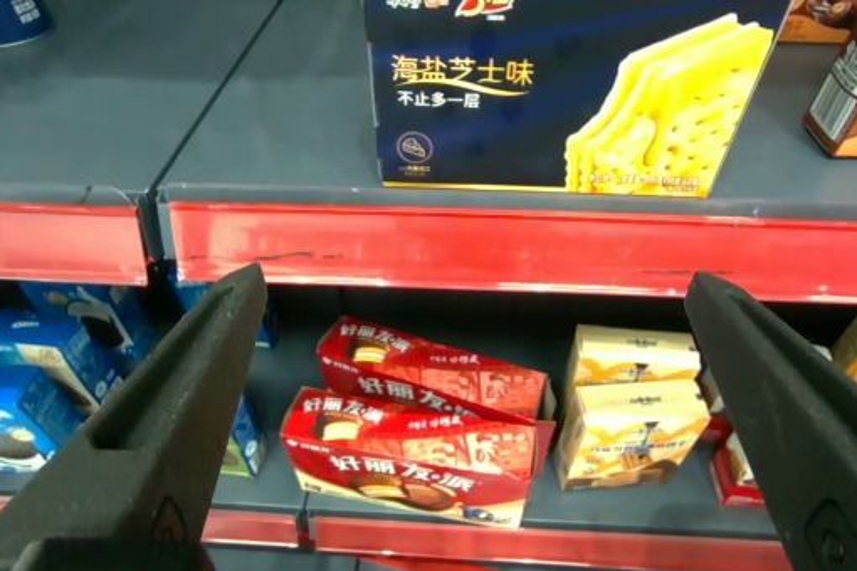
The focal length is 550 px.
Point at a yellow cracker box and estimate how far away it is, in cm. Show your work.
Pixel: (636, 422)
Opposite edges: (560, 439), (702, 429)
Apparent size = √((702 - 560)² + (439 - 429)²) = 142 px
Physical size ≈ 13.4 cm
Depth = focal length · physical size / apparent size = 550 · 13.4 / 142 = 51.9 cm
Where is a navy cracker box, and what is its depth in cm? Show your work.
Pixel: (546, 94)
Opposite edges: (373, 98), (748, 98)
Apparent size = 748 - 373 = 375 px
Physical size ≈ 15.9 cm
Depth = focal length · physical size / apparent size = 550 · 15.9 / 375 = 23.3 cm
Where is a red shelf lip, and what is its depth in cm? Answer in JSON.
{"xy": [385, 246], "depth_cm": 27.6}
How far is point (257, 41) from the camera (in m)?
0.403
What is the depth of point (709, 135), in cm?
24.1
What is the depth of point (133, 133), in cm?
31.5
